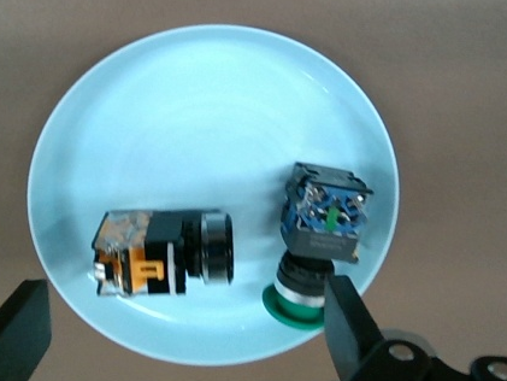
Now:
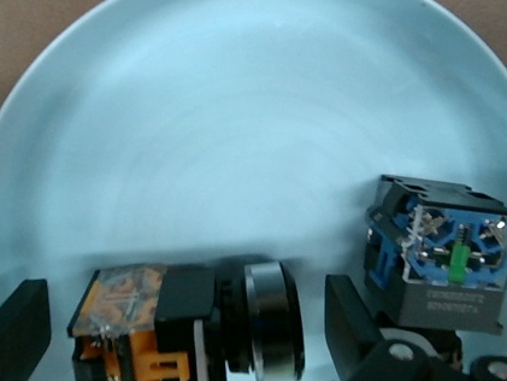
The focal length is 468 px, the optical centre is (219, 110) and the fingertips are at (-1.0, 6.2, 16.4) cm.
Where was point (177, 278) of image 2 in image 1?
[158, 220]
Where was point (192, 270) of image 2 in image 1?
[168, 216]
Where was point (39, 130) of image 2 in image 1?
[75, 121]
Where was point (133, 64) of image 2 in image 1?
[137, 81]
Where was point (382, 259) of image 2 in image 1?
[289, 215]
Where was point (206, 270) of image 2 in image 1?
[177, 216]
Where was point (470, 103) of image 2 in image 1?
[354, 119]
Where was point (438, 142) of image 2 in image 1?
[334, 142]
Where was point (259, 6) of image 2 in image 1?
[223, 50]
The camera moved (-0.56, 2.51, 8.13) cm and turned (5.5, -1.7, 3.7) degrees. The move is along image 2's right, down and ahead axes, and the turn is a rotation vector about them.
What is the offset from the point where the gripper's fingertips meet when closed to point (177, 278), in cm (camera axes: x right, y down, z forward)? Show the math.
In image 1: (158, 220)
Lens distortion: small
Without the rotation = (158, 220) rotated by (-5.5, 1.7, -3.7) degrees = (179, 272)
Parallax in y = 272 − 278 = -6 px, too small to triangulate
Depth ≈ 15.0 cm
Right of the camera = (x − centre x) × depth / focal length = (177 − 219) × 15.0 / 468 = -1.3 cm
Down from the camera = (y − centre y) × depth / focal length = (278 − 110) × 15.0 / 468 = 5.4 cm
Offset = (right, down, depth) − fingertips = (-1.3, 5.4, 15.0) − (-1.0, 6.2, 16.4) = (-0.3, -0.8, -1.4) cm
Between the fingers? yes
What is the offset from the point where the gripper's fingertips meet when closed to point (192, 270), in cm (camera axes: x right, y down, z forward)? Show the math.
In image 1: (168, 216)
Lens distortion: small
Without the rotation = (168, 216) rotated by (-5.5, 1.7, -3.7) degrees = (189, 267)
Parallax in x = 189 − 192 = -3 px, too small to triangulate
Depth ≈ 15.7 cm
Right of the camera = (x − centre x) × depth / focal length = (192 − 219) × 15.7 / 468 = -0.9 cm
Down from the camera = (y − centre y) × depth / focal length = (270 − 110) × 15.7 / 468 = 5.4 cm
Offset = (right, down, depth) − fingertips = (-0.9, 5.4, 15.7) − (-1.0, 6.2, 16.4) = (0.1, -0.8, -0.7) cm
Between the fingers? yes
